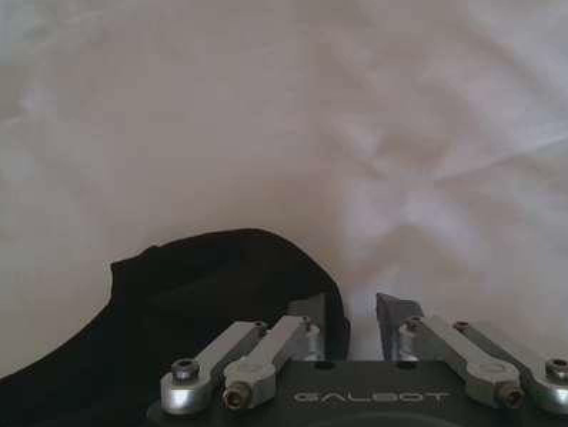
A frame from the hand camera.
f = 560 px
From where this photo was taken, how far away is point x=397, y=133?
It's roughly 30.1 centimetres from the lens.
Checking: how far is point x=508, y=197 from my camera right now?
I'd estimate 25.8 centimetres.
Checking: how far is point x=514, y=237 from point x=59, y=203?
They're about 27.4 centimetres apart.
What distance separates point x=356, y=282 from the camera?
Looks like 26.5 centimetres.
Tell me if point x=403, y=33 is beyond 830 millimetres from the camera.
nope
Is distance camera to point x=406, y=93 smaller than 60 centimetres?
yep
